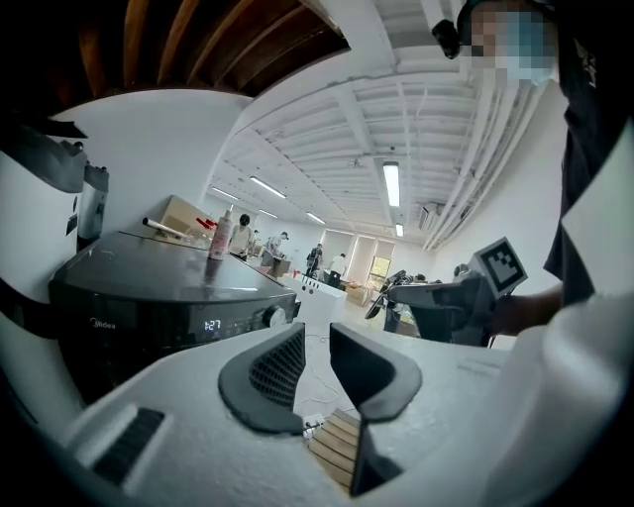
- the spot at x=368, y=283 depth value (cm): 439
- direct distance the spot at x=368, y=283–the spot at x=233, y=335 (cm): 451
- nearer item, the spot at x=233, y=335 vs the spot at x=334, y=229: spot at x=233, y=335
- distance from camera to the spot at x=279, y=143 (cm): 223
